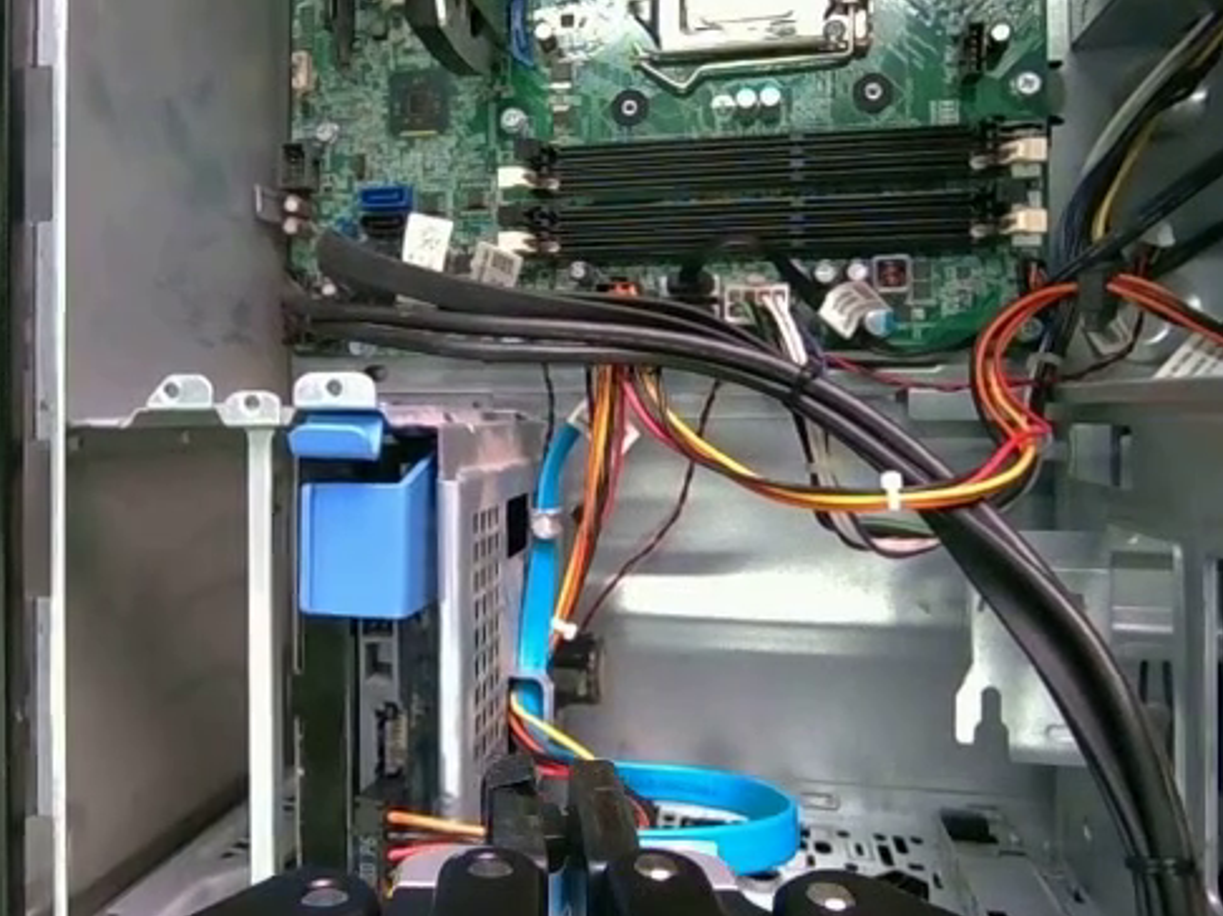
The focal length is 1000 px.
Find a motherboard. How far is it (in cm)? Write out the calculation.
Location: (703, 46)
Opposite edges: (293, 67), (1048, 67)
Apparent size = 1048 − 293 = 755 px
Physical size ≈ 24.3 cm
Distance = focal length × physical size ÷ apparent size = 1000 × 24.3 ÷ 755 = 32.2 cm
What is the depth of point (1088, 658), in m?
0.197
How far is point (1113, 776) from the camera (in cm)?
18.9
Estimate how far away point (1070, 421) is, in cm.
27.8
